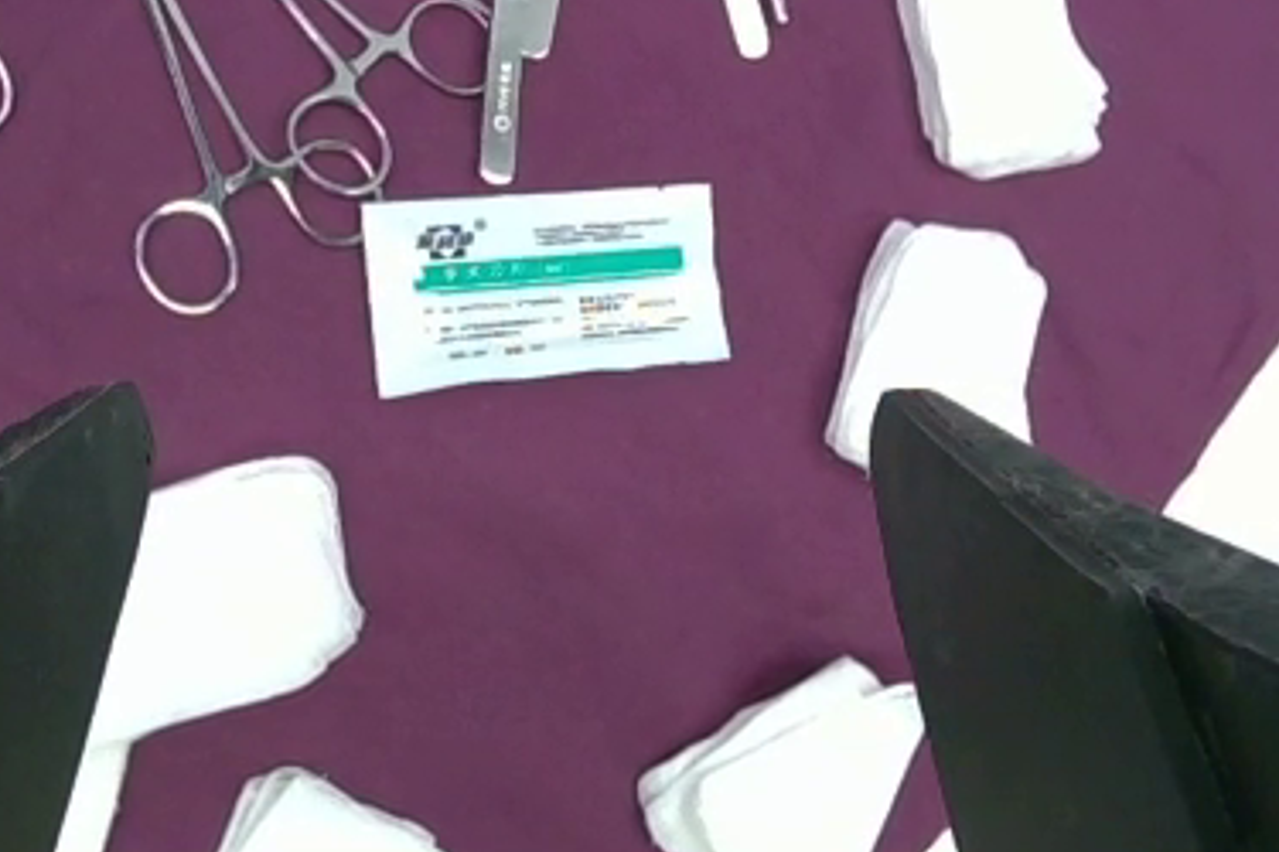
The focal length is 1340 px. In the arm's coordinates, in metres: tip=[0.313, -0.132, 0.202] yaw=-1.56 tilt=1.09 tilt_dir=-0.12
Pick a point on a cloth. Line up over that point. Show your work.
Cloth: pixel (765, 812)
Going straight down, the gripper lands at: (341, 468)
Gap right in the image: about 0.106 m
Gap up in the image: about -0.085 m
Image right, in the arm's axes = (cos(yaw), sin(yaw)) = (cos(-1.56), sin(-1.56)) = (0.011, -1.000)
Image up, in the arm's axes = (-sin(yaw), cos(yaw)) = (1.000, 0.011)
Move = gap right * image right + gap up * image up = 0.106 * (0.011, -1.000) + (-0.085) * (1.000, 0.011) = (-0.084, -0.107) m
Goal = tip + move = (0.313, -0.132) + (-0.084, -0.107) = (0.229, -0.239) m
Length of the move = sqrt((-0.084)^2 + (-0.107)^2) = 0.136 m
Already lined up (within 0.02 m)? 0.136 >= 0.02, so no
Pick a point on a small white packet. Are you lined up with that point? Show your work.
Small white packet: pixel (530, 284)
Going straight down, the gripper lands at: (341, 468)
Gap right in the image: about 0.047 m
Gap up in the image: about 0.047 m
Image right, in the arm's axes = (cos(yaw), sin(yaw)) = (cos(-1.56), sin(-1.56)) = (0.011, -1.000)
Image up, in the arm's axes = (-sin(yaw), cos(yaw)) = (1.000, 0.011)
Move = gap right * image right + gap up * image up = 0.047 * (0.011, -1.000) + 0.047 * (1.000, 0.011) = (0.048, -0.046) m
Goal = tip + move = (0.313, -0.132) + (0.048, -0.046) = (0.361, -0.178) m
Length of the move = sqrt(0.048^2 + (-0.046)^2) = 0.066 m
Lined up (within 0.02 m)? 0.066 >= 0.02, so no
